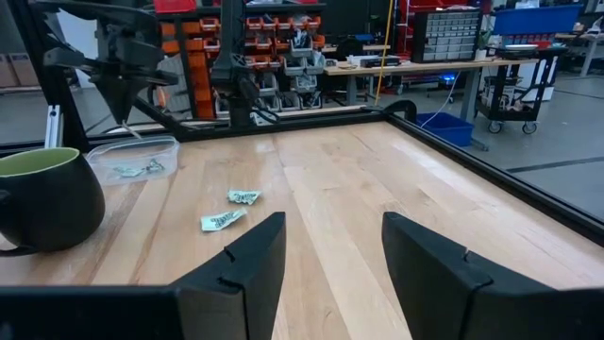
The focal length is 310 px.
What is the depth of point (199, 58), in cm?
240.9
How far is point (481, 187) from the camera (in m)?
0.454
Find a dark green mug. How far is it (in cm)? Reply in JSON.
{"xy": [51, 192], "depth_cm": 32.3}
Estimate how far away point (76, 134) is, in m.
0.647
